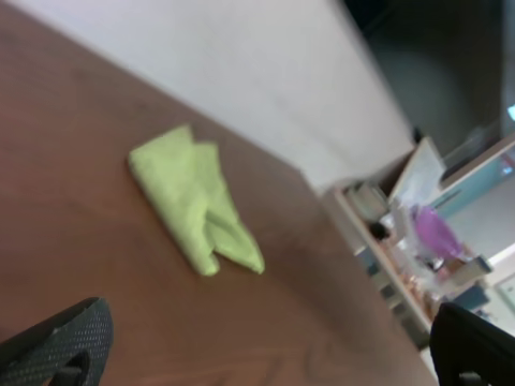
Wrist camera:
### Quick check: fingertips to the cloth at (174, 164), along the approach axis, how far?
approx. 36.5 cm

### can u tell if the cloth at (174, 164) is left or right of gripper
left

